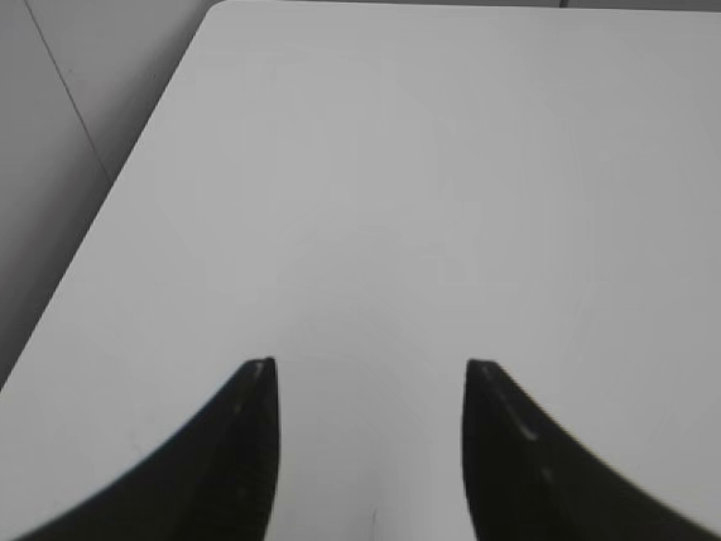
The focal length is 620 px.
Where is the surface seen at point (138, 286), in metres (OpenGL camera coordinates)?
(-0.153, -0.011, -0.428)

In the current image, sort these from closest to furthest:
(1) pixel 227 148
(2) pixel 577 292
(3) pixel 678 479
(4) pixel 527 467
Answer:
(4) pixel 527 467, (3) pixel 678 479, (2) pixel 577 292, (1) pixel 227 148

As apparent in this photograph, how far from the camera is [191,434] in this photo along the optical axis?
9.1cm

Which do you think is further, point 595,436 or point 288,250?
point 288,250

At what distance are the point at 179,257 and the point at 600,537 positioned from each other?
40.9 cm

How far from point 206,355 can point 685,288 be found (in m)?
0.311

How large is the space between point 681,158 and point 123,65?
0.476 metres

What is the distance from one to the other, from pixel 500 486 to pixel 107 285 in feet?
1.277

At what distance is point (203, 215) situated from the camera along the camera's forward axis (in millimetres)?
468

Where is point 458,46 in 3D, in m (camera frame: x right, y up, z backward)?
(0.096, 0.219, -0.601)

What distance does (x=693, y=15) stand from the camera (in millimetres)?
617

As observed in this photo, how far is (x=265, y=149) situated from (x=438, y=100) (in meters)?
0.161

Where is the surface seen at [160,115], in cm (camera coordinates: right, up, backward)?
(-17.7, 13.8, -54.8)

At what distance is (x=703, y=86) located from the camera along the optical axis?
0.544 metres

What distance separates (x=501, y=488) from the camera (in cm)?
9.3

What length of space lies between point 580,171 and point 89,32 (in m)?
0.408

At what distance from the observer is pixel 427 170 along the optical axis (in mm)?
492

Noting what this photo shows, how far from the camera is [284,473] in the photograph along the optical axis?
0.345 meters

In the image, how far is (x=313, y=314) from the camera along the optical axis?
409 millimetres

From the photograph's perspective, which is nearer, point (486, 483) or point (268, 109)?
point (486, 483)

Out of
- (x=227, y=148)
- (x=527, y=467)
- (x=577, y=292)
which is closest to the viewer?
(x=527, y=467)

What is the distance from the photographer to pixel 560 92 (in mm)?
547

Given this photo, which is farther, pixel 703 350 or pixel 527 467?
pixel 703 350
